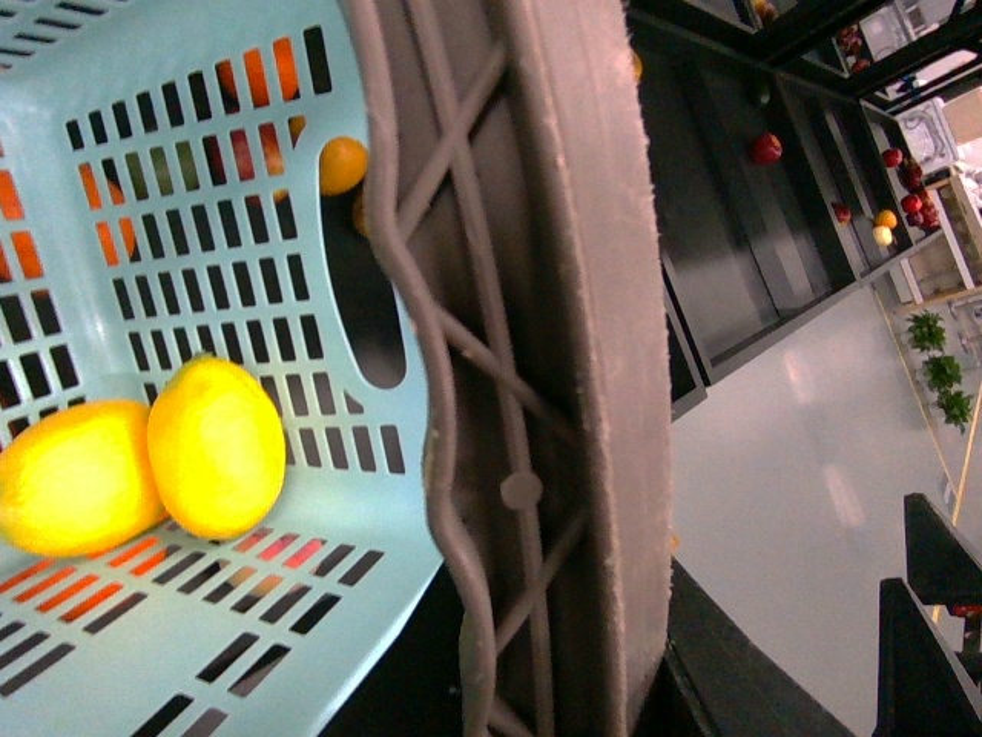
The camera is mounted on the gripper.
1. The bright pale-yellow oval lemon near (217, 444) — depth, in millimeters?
Estimated at 263 mm.
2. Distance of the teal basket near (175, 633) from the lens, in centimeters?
Close to 23.6 cm.
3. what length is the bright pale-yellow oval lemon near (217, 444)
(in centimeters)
8.0 cm, roughly.
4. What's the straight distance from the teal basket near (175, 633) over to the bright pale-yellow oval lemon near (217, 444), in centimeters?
Estimated: 7.6 cm.
